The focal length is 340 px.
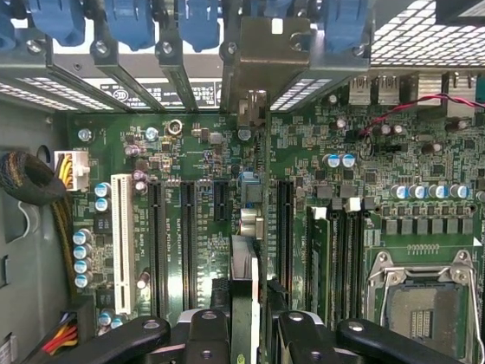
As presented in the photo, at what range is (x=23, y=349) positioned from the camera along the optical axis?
170mm

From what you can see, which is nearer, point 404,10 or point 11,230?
point 404,10

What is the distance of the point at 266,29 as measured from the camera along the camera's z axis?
0.10 m

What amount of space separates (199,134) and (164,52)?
0.11 metres

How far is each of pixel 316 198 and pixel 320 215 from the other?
21 millimetres

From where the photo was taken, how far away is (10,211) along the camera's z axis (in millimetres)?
161

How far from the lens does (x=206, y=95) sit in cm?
17.4

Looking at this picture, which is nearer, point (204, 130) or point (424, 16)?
point (424, 16)

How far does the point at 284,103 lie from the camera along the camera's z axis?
184 mm

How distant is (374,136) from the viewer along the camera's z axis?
223 millimetres

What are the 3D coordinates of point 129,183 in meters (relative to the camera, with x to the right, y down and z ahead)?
(-0.069, 0.001, 0.206)

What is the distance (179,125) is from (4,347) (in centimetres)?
14.8

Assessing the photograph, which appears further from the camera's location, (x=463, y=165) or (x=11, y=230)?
(x=463, y=165)

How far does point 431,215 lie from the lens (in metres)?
0.23

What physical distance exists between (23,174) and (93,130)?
67 millimetres

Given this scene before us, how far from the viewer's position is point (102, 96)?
16.3 centimetres

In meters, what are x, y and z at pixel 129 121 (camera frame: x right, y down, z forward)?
(-0.071, -0.038, 0.212)
